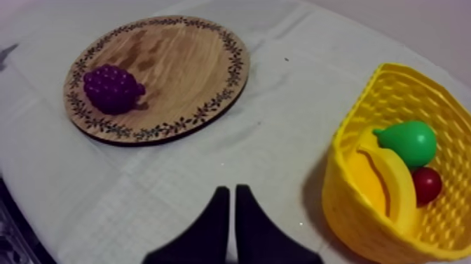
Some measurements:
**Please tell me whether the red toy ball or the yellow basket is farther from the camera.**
yellow basket

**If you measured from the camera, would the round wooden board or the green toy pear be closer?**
green toy pear

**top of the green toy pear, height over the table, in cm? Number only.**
5.8

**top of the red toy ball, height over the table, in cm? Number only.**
3.8

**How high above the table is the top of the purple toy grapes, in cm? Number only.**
4.5

